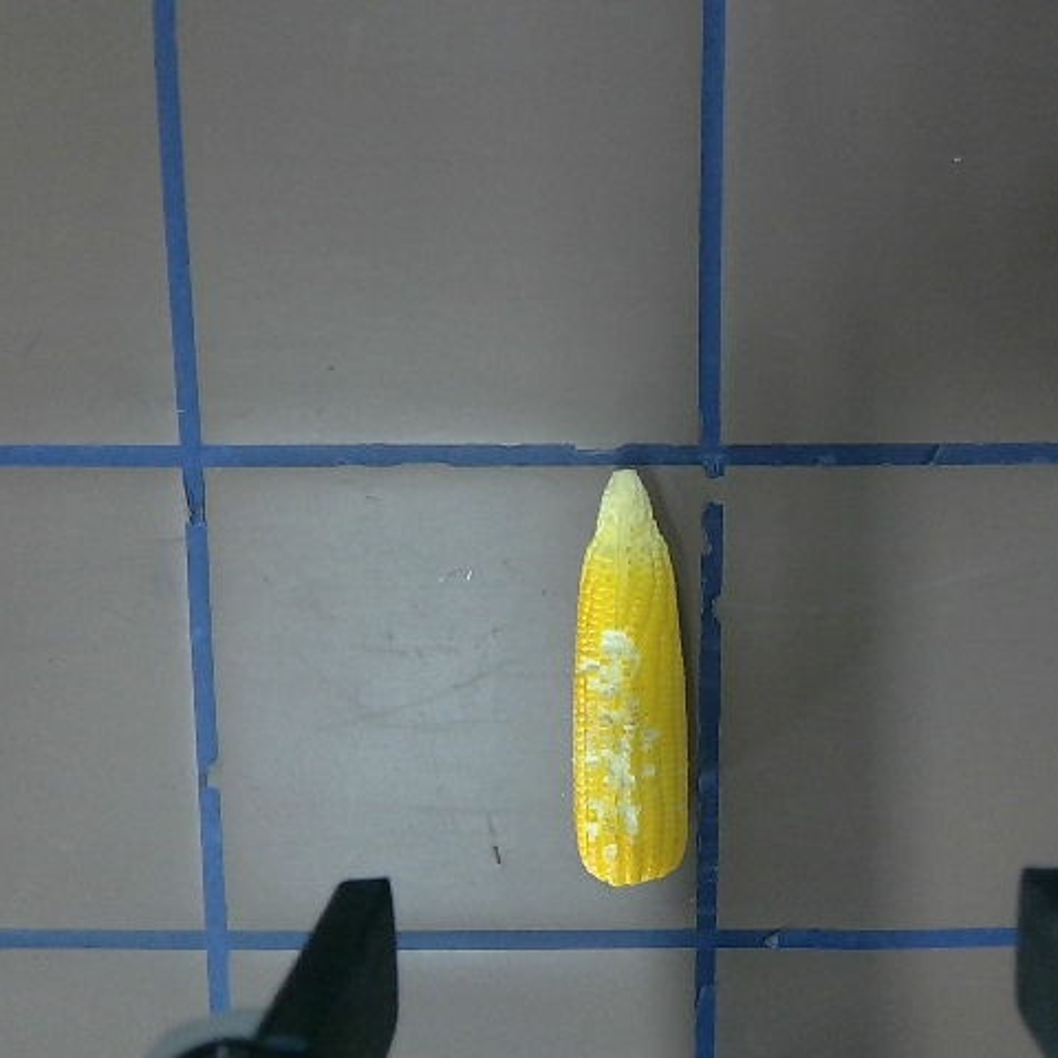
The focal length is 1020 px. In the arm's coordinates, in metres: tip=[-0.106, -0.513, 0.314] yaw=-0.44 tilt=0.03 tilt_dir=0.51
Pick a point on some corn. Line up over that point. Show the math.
Corn: pixel (629, 677)
Spot straight below the gripper: (641, 604)
Offset right in the image ≈ -0.007 m
Offset up in the image ≈ -0.031 m
Image right, in the arm's axes = (cos(yaw), sin(yaw)) = (cos(-0.44), sin(-0.44)) = (0.905, -0.426)
Image up, in the arm's axes = (-sin(yaw), cos(yaw)) = (0.426, 0.905)
Move = offset right × image right + offset up × image up = -0.007 × (0.905, -0.426) + (-0.031) × (0.426, 0.905) = (-0.020, -0.025) m
Target = tip + move = (-0.106, -0.513) + (-0.020, -0.025) = (-0.126, -0.538) m
Distance to move = √((-0.020)² + (-0.025)²) = 0.032 m
Lined up already (within 0.02 m)? 0.032 ≥ 0.02, so no
